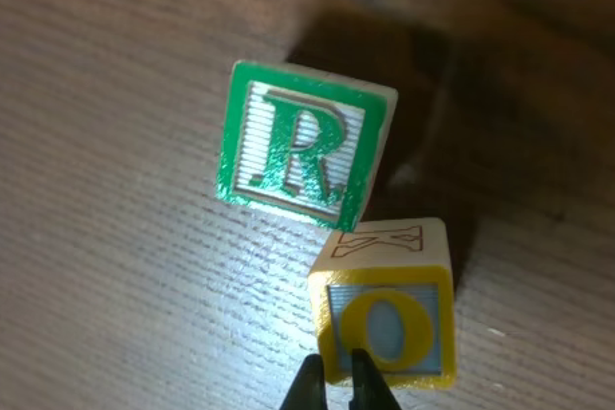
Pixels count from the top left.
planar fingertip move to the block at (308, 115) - Left: 0.1 in / up: 2.2 in
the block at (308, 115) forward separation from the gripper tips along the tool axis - 0.4 in
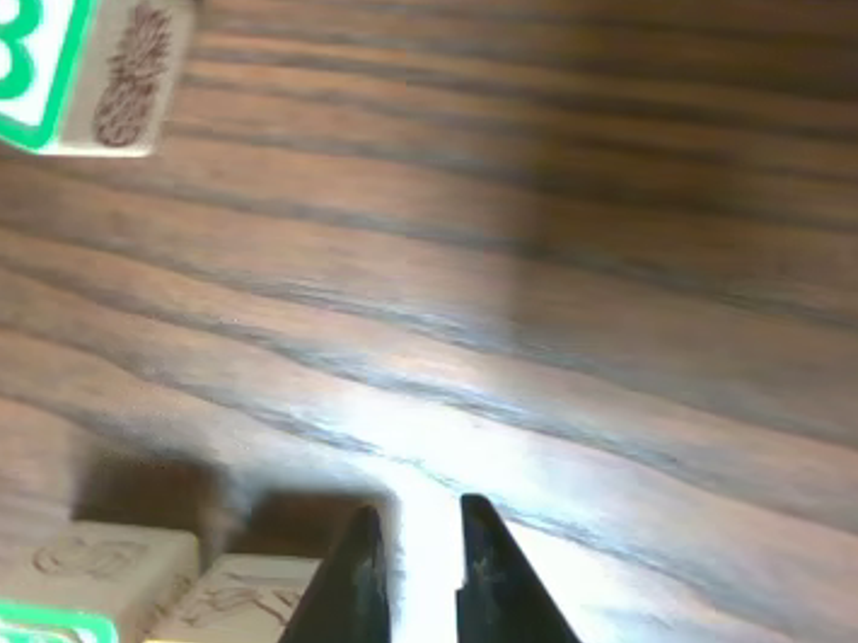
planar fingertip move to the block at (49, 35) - Left: 2.0 in / up: 2.2 in
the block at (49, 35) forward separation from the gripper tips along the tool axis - 1.9 in
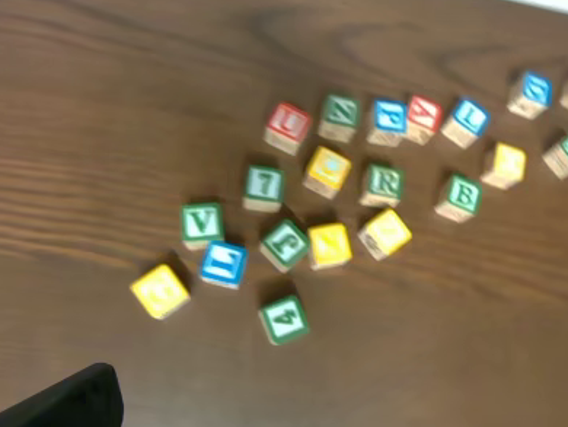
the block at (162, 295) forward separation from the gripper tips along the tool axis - 8.9 in
